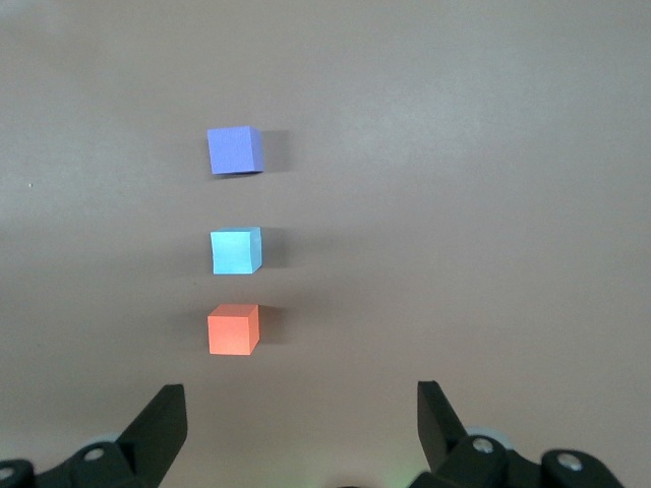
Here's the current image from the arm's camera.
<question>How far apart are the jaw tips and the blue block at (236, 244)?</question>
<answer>about 0.409 m</answer>
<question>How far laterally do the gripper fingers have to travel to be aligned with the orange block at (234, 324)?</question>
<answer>0.123 m to the left</answer>
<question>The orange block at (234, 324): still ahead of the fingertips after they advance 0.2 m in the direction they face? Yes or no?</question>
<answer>yes</answer>
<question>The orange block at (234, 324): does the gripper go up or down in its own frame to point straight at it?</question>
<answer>down</answer>
